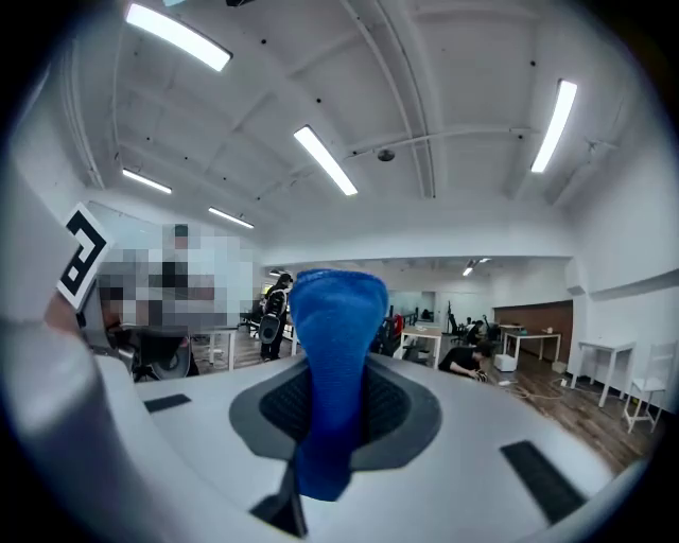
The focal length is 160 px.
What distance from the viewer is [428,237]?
2705mm

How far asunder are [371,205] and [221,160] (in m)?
3.480

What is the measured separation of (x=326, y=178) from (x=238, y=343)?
3957 mm

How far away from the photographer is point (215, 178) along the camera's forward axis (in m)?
2.954

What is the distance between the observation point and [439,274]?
5054mm

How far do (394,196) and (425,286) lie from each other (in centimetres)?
337.6

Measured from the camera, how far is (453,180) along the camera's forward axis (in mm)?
2346

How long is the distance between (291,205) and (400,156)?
3011mm

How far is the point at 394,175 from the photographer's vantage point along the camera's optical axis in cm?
266.8

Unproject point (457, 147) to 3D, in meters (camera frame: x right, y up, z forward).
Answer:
(1.731, 1.872, 1.720)

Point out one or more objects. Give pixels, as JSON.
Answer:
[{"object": "cloth", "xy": [334, 349]}]

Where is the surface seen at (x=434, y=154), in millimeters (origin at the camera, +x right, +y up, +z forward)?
(1382, 1778, 1883)

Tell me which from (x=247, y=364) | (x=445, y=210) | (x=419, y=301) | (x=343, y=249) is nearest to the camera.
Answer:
(x=247, y=364)

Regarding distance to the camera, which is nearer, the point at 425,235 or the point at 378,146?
the point at 378,146

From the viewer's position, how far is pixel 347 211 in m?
3.684

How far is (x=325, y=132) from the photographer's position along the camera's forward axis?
200.4cm

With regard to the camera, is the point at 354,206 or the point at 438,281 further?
the point at 438,281

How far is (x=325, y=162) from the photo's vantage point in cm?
170.5
